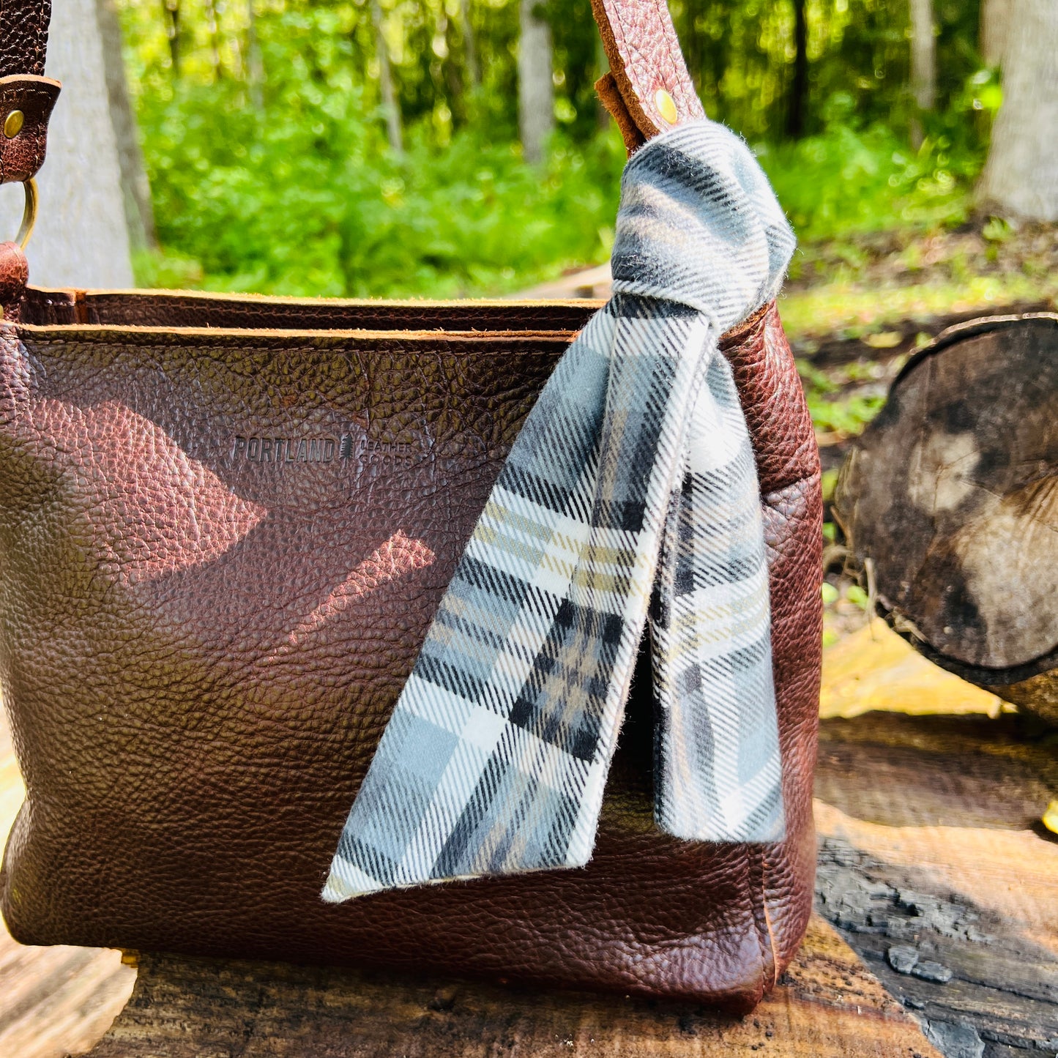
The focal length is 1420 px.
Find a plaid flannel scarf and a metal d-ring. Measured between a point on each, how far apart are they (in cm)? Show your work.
Plaid flannel scarf: pixel (603, 570), depth ~ 39.7 cm
Metal d-ring: pixel (28, 213), depth ~ 48.9 cm
Difference in the image plane ~ 22.7 cm
Depth difference = 48.9 - 39.7 = 9.2 cm
Distance = sqrt(difference in the image plane**2 + depth difference**2) = sqrt(22.7**2 + 9.2**2) = 24.5 cm
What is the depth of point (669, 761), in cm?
40.9
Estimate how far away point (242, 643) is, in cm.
44.1
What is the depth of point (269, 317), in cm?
48.3
